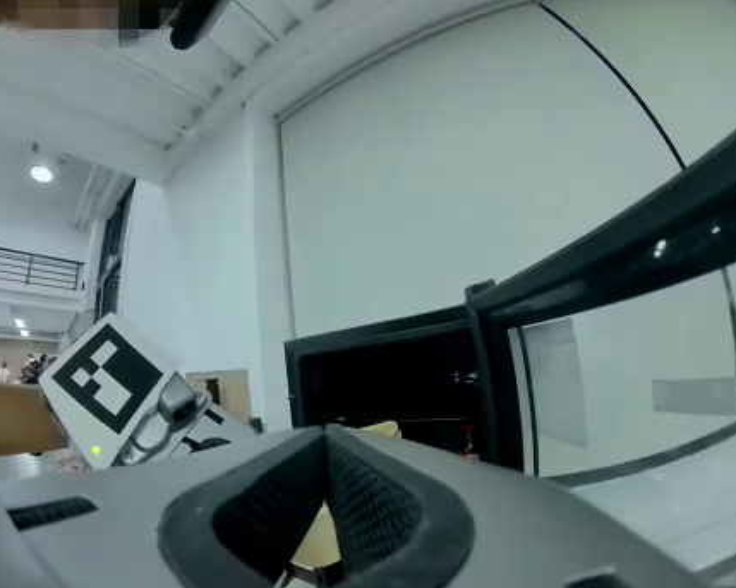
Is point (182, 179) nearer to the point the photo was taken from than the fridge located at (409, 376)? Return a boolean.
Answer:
false
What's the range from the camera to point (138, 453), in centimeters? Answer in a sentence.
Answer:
Point (138, 453) appears at a camera distance of 10.9 cm.
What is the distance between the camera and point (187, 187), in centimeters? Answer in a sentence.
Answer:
Seen from the camera, point (187, 187) lies at a depth of 170.0 cm.
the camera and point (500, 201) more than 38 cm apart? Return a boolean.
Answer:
true
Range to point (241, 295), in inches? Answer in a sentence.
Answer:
Point (241, 295) is at a depth of 46.9 in.
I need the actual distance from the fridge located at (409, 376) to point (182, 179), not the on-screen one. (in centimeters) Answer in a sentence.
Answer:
A string stretched from the fridge located at (409, 376) to point (182, 179) would measure 241.1 cm.
